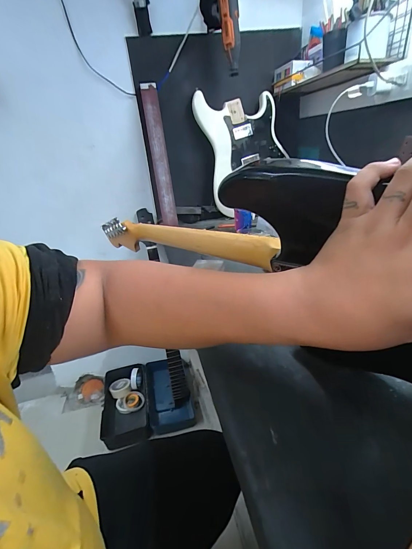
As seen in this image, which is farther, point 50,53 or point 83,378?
point 83,378

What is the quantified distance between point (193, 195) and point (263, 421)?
1071mm

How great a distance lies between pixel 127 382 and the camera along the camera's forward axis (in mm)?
1337

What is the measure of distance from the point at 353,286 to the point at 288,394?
0.657 ft

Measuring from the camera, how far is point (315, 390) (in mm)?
352

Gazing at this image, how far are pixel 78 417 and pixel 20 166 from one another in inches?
41.98

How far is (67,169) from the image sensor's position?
1.093m

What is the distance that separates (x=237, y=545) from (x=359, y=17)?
1.365 metres

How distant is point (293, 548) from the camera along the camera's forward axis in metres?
0.231

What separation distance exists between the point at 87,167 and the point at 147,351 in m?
0.842

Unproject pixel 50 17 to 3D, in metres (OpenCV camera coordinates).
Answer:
(-0.474, -0.784, 0.863)

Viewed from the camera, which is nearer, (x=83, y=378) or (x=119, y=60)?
(x=119, y=60)

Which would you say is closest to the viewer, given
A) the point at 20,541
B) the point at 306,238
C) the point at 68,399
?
the point at 20,541

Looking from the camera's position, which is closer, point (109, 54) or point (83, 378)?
point (109, 54)

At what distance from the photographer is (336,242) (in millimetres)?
228

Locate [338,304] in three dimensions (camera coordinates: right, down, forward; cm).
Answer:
(9.8, 2.2, 20.9)

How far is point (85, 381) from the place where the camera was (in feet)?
4.658

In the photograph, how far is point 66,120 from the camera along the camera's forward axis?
1028 mm

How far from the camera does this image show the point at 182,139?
1.052 m

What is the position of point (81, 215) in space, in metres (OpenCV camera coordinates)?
(-0.490, -0.235, 1.114)

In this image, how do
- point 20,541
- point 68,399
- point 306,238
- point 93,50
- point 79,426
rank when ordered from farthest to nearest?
1. point 68,399
2. point 79,426
3. point 93,50
4. point 306,238
5. point 20,541

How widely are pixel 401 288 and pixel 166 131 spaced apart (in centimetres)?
104.2

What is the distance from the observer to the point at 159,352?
138.2 cm
